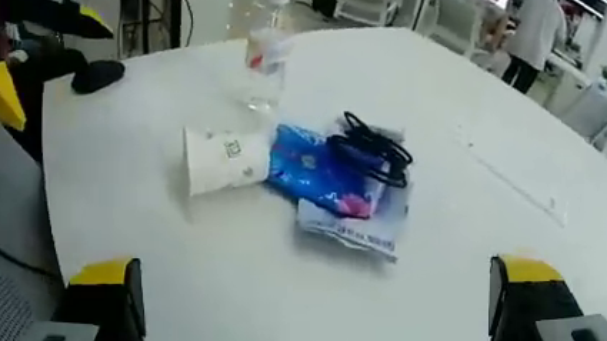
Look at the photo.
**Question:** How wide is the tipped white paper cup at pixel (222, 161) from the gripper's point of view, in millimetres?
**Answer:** roughly 54 mm

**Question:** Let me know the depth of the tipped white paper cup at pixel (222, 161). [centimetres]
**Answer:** roughly 27.2 cm

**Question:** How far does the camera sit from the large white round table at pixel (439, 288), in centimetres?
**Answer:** roughly 25.3 cm

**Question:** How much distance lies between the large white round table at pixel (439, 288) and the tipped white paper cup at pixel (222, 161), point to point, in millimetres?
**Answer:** roughly 248 mm

